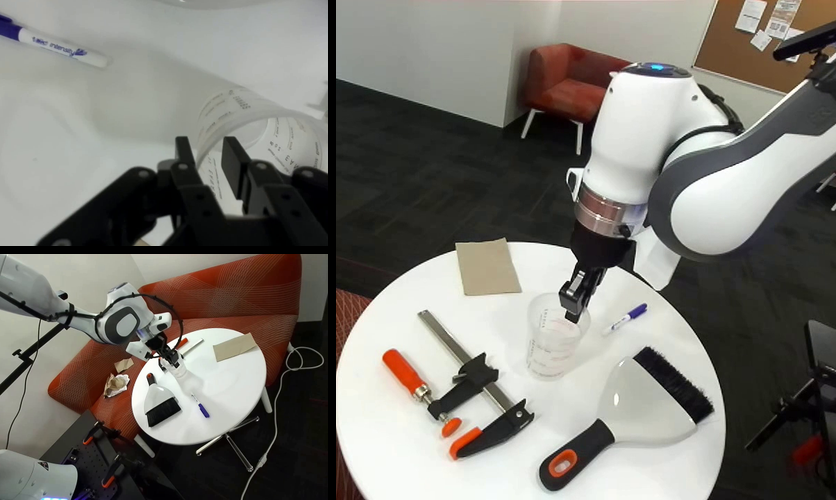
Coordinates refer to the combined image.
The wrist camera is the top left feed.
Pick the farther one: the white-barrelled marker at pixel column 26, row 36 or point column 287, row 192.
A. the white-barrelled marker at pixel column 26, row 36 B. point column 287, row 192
A
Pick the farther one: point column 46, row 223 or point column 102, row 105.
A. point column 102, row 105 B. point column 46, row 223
B
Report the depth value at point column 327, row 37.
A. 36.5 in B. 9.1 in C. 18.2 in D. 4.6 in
B
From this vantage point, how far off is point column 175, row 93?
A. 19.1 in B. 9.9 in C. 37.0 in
B
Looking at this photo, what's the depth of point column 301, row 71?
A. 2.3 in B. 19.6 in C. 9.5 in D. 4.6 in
C
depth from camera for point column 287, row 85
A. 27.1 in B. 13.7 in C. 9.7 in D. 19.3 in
C
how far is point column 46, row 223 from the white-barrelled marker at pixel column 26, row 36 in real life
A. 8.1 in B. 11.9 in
A
